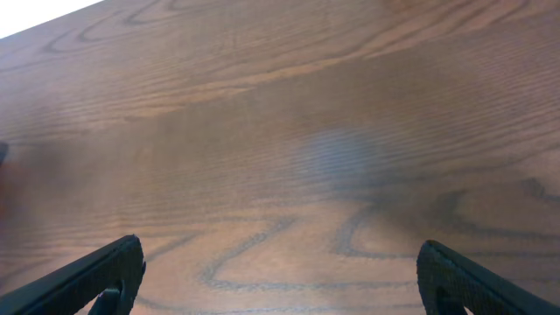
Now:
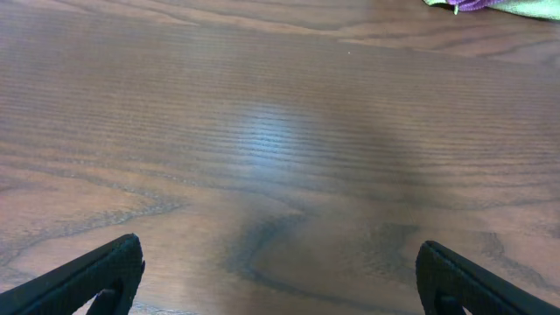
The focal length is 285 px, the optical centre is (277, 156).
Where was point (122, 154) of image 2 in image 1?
[245, 197]
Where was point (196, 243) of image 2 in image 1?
[311, 241]
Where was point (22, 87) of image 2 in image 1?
[170, 172]
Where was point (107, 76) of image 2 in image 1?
[214, 148]
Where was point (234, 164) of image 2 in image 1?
[317, 183]
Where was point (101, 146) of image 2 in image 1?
[230, 196]
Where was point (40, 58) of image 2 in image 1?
[171, 149]
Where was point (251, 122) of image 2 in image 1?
[318, 149]
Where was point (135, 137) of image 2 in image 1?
[247, 184]
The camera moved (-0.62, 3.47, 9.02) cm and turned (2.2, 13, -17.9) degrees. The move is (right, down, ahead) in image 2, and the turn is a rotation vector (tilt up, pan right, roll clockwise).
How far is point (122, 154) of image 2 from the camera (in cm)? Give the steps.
Match in image 1: (245, 197)
Lens distortion: small
With the camera's turn undone = (245, 197) rotated by (-2.2, -13, 17.9) degrees = (163, 188)
Disparity in x = 163 - 122 = 41 px
Pixels from centre = 163 - 277 = -114 px
Depth = (focal length * move right - pixels from centre * move ahead) / disparity = (285 * (-0.62) - (-114) * 9.02) / 41 = (-176.7 - (-1028.28)) / 41 = 851.58 / 41 = 20.8 cm
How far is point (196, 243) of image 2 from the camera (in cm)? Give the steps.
Match in image 1: (311, 241)
Lens distortion: small
With the camera's turn undone = (311, 241) rotated by (-2.2, -13, 17.9) degrees = (217, 250)
Disparity in x = 217 - 196 = 21 px
Pixels from centre = 217 - 277 = -60 px
Depth = (focal length * move right - pixels from centre * move ahead) / disparity = (285 * (-0.62) - (-60) * 9.02) / 21 = (-176.7 - (-541.2)) / 21 = 364.5 / 21 = 17.4 cm
